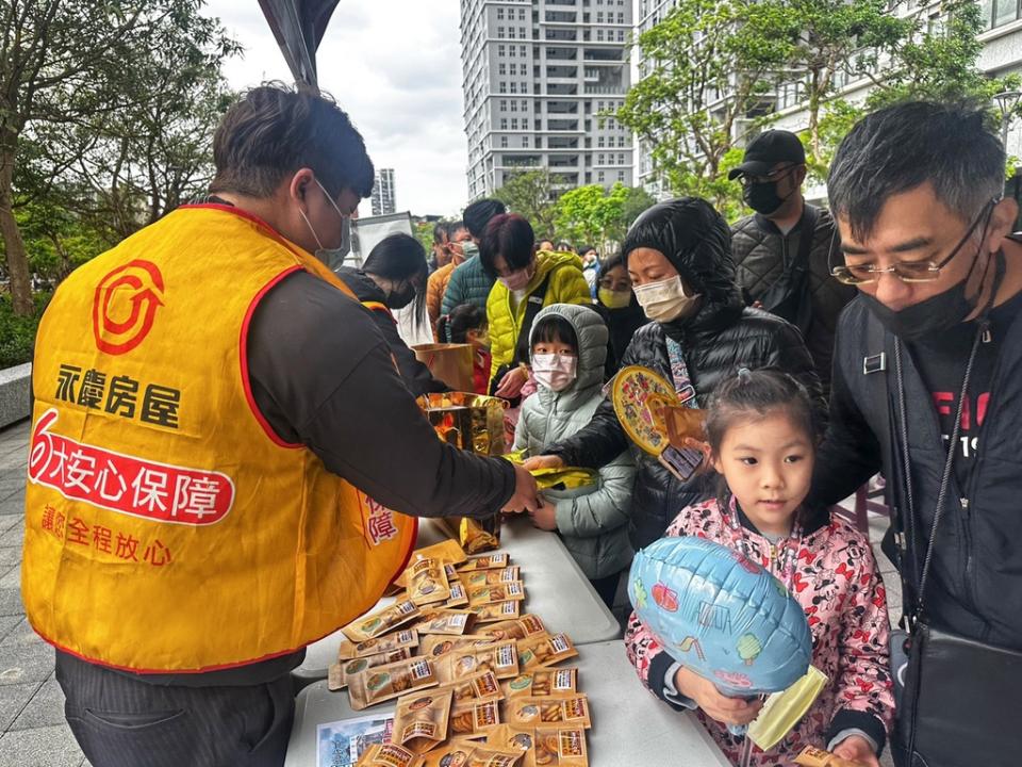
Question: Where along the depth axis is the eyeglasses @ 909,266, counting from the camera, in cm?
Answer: Approximately 84.8 centimeters

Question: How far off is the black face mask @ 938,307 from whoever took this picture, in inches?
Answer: Approximately 34.1 inches

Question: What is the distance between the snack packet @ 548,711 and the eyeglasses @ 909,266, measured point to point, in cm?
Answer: Approximately 63.3 centimeters

